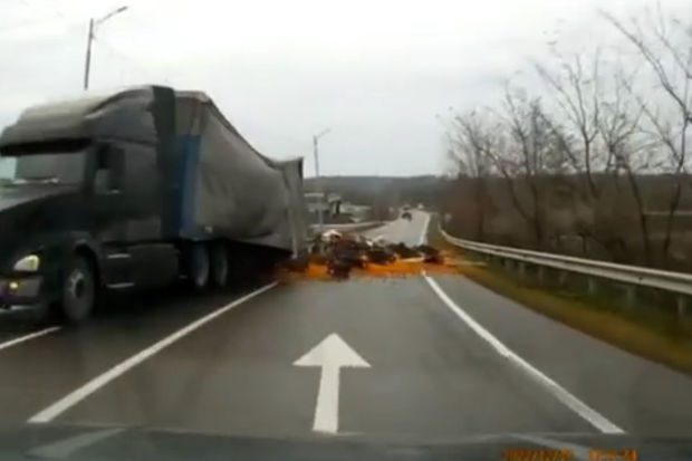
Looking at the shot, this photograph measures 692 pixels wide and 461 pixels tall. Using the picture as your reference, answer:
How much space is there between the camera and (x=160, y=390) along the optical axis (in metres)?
10.6

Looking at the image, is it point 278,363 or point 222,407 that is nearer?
point 222,407

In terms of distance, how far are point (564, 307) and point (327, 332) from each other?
20.5 ft

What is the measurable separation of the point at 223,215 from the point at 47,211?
844 centimetres

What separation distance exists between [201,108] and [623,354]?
11.7m

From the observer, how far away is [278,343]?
47.9 feet

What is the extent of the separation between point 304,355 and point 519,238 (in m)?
35.2

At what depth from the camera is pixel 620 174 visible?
34.9 meters

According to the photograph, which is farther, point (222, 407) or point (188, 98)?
point (188, 98)

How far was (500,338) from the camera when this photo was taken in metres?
15.3

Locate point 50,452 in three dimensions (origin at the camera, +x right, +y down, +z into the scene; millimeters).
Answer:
(-1337, 1006, 5105)

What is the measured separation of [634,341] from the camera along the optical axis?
49.6 ft

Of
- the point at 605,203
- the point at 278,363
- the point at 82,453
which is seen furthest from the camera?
the point at 605,203

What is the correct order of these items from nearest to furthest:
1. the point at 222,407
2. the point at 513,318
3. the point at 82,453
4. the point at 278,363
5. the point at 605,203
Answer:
the point at 82,453 < the point at 222,407 < the point at 278,363 < the point at 513,318 < the point at 605,203

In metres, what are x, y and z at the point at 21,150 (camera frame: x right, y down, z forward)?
(-5.41, -1.34, 18.81)

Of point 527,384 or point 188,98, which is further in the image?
point 188,98

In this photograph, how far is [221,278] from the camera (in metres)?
26.5

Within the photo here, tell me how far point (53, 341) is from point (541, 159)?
108ft

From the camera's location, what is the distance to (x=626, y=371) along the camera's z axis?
12148mm

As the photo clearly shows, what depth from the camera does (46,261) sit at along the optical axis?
16.5m

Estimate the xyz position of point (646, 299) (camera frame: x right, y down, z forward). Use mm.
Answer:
(6220, 1431, 23312)

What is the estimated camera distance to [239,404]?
975cm

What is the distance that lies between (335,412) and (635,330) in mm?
8378
